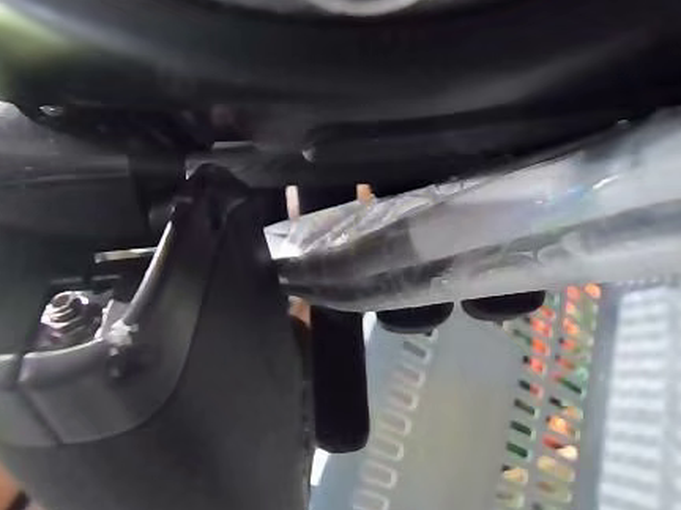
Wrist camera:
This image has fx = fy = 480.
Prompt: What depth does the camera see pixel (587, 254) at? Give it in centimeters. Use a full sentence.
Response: The distance between the lens and pixel (587, 254) is 6.1 cm.

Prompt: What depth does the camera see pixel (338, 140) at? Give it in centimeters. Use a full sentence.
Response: The distance between the lens and pixel (338, 140) is 6.3 cm.

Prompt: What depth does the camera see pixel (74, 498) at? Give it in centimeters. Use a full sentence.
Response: The distance between the lens and pixel (74, 498) is 6.0 cm.

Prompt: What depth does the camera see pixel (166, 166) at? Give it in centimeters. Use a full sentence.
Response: The distance between the lens and pixel (166, 166) is 5.9 cm.

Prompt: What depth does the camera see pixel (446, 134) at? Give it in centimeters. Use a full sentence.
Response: The distance between the lens and pixel (446, 134) is 6.3 cm.

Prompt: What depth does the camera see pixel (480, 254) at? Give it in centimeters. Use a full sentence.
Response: The distance between the lens and pixel (480, 254) is 6.9 cm.

